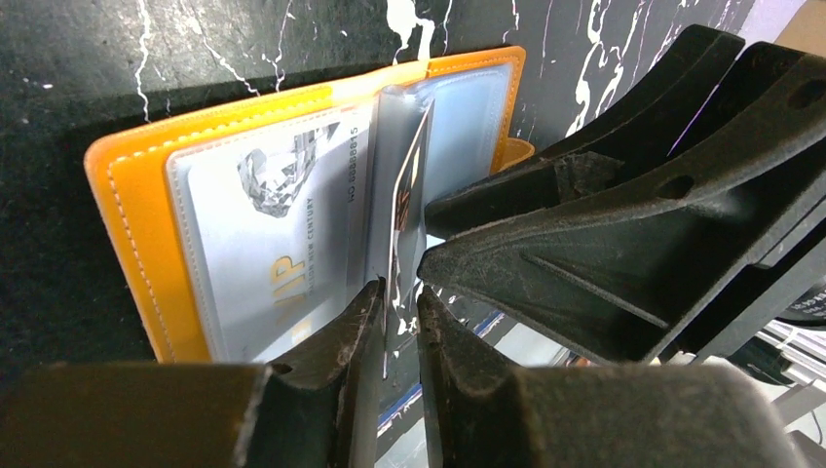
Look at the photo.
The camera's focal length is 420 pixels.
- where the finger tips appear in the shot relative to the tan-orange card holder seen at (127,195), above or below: below
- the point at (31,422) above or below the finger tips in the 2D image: below
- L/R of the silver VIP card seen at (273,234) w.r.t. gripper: left
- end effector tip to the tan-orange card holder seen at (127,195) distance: 0.089 meters
